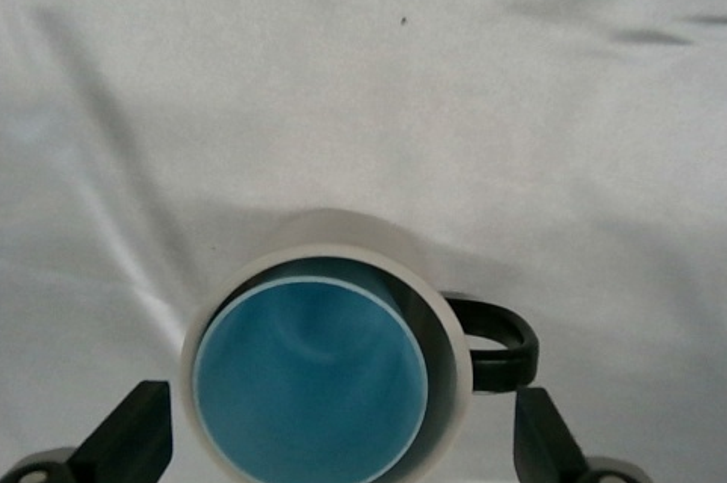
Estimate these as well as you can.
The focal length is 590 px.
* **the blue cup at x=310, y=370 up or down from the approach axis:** down
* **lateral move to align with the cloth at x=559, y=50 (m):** right: 0.089
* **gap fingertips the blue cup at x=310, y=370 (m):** 0.088
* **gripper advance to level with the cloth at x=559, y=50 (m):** 0.105
